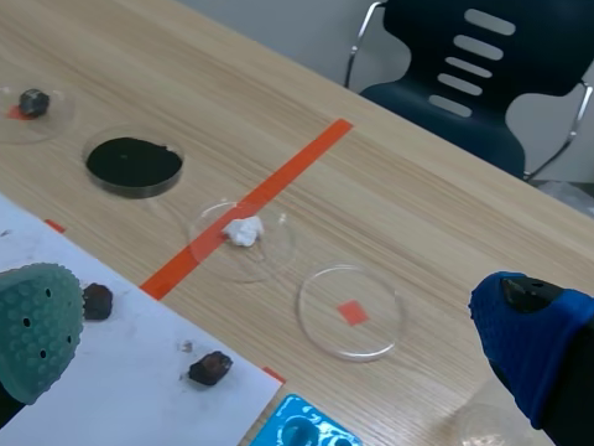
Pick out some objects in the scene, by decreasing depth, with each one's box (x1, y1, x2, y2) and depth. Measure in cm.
- dark brown rock: [19, 89, 51, 119], 45.1 cm
- petri dish with black powder: [83, 125, 184, 198], 44.8 cm
- clear glass petri dish: [188, 201, 296, 282], 42.8 cm
- orange tape strip: [338, 300, 369, 327], 40.4 cm
- clear glass petri dish: [296, 263, 405, 362], 40.4 cm
- orange tape strip: [141, 119, 353, 300], 38.0 cm
- dark brown rock: [83, 284, 113, 321], 34.5 cm
- dark brown rock: [188, 352, 233, 387], 32.7 cm

